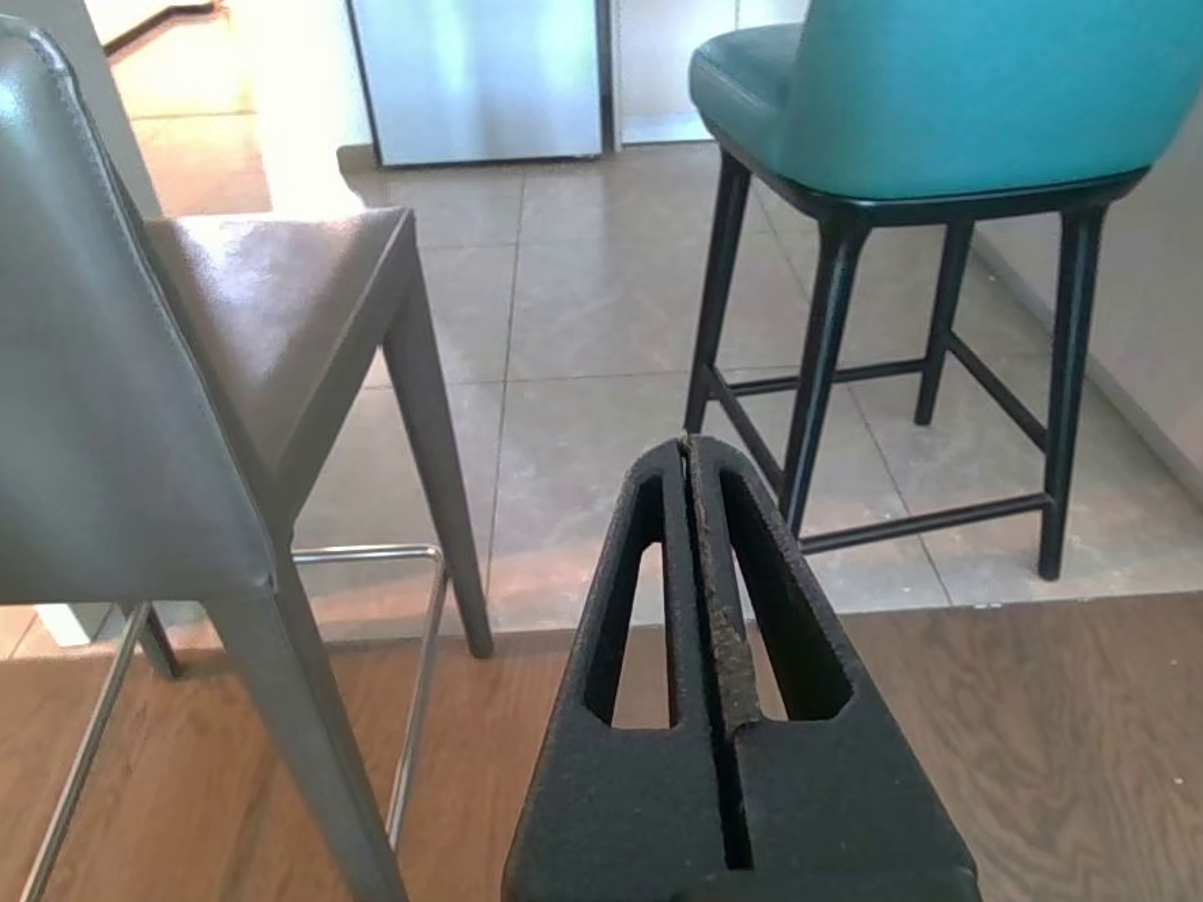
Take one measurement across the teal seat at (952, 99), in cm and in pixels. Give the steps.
Physical size: about 48.7 cm
Edge pixels: (693, 99), (1194, 99)
Size in the image = 1194 - 693 = 501 px
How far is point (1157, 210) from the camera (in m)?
1.234
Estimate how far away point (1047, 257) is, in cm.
155.3
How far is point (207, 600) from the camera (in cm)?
44.8
